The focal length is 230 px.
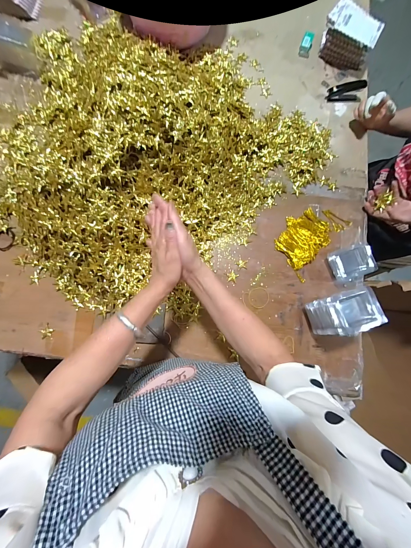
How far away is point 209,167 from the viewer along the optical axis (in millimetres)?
566

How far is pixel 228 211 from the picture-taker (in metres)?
0.613

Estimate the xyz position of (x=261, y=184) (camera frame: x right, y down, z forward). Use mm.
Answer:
(157, -251, 631)

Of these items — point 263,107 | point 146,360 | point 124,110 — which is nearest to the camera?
point 124,110

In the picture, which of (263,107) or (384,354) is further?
(384,354)

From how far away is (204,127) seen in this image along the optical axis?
532 millimetres

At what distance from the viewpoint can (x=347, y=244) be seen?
0.625 m

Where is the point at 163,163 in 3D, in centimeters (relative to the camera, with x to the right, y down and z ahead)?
(-9.6, -25.3, 51.7)

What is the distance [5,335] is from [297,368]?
2.174 feet

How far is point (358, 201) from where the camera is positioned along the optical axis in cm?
65.0

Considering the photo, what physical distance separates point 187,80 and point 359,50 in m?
0.508

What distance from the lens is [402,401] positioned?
998mm

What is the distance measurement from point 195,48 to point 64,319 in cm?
86.3

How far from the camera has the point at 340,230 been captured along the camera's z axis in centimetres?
63.7

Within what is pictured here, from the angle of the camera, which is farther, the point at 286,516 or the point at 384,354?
the point at 384,354

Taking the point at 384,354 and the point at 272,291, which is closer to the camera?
the point at 272,291

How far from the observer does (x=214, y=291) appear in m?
0.382

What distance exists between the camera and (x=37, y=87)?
64.5 centimetres

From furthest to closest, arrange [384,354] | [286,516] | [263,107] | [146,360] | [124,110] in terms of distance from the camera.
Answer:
[384,354] > [263,107] > [146,360] > [124,110] > [286,516]

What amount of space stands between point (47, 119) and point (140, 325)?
665 millimetres

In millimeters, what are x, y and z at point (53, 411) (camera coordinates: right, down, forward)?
(-180, 163, 269)

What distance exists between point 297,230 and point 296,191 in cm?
11.4

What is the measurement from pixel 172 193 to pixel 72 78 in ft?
1.482
